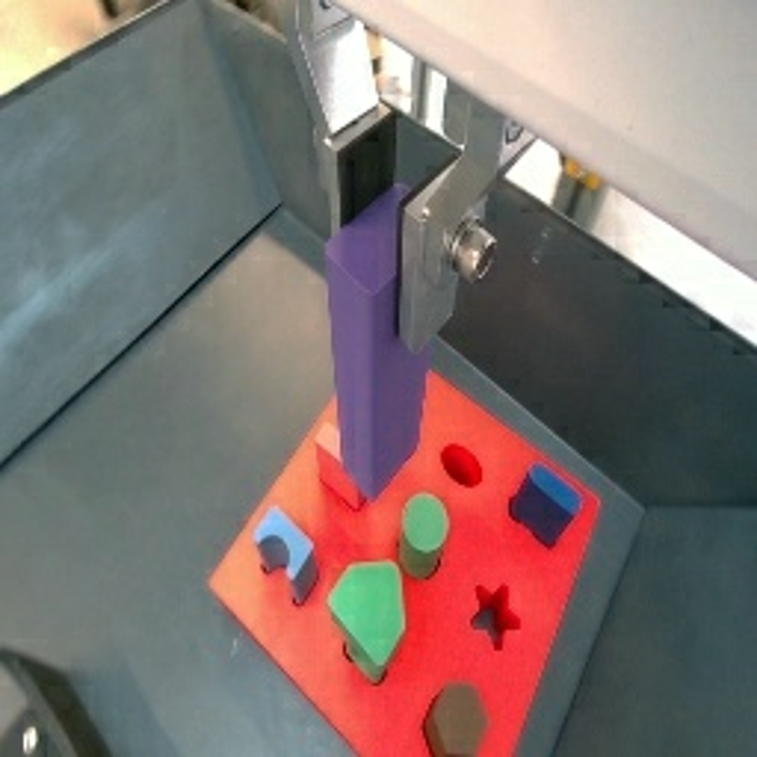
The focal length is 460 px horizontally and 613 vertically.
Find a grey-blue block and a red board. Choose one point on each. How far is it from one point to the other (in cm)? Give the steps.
Grey-blue block: pixel (279, 542), depth ≈ 32.7 cm
Red board: pixel (486, 548), depth ≈ 36.9 cm
Gap in the image plane ≈ 15.8 cm
Depth gap = 36.9 − 32.7 = 4.2 cm
Straight-line distance = √(gap in the image plane² + depth gap²) = √(15.8² + 4.2²) = 16.3 cm
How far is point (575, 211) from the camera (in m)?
0.422
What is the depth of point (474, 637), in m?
0.341
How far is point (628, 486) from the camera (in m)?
0.439
